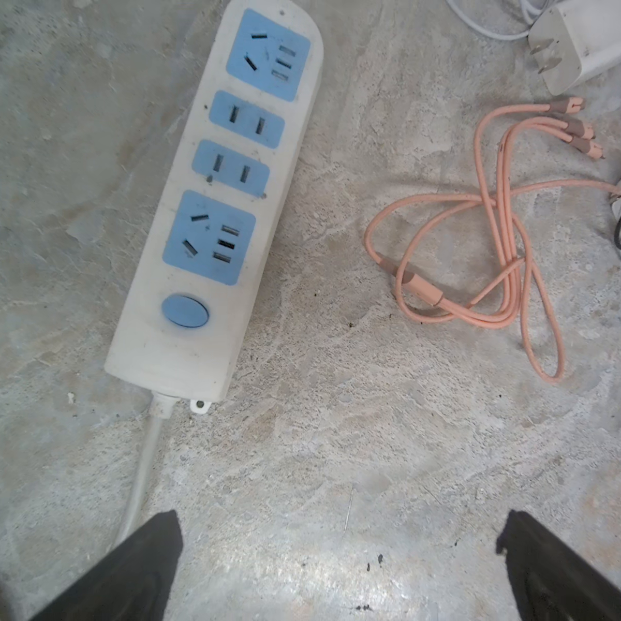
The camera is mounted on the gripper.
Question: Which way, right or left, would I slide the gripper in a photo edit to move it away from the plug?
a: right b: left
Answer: b

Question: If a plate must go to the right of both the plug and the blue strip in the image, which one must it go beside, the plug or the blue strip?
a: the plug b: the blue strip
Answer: a

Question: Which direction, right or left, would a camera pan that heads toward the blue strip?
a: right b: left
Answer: b

